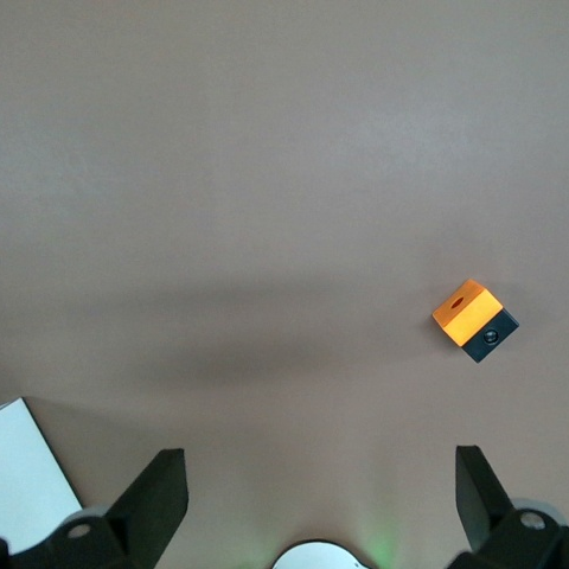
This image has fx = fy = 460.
L/R offset from the jaws to the orange block at (473, 318) ... 16.4 cm right
the orange block at (473, 318) along-axis offset from fingertips ... 39.4 cm
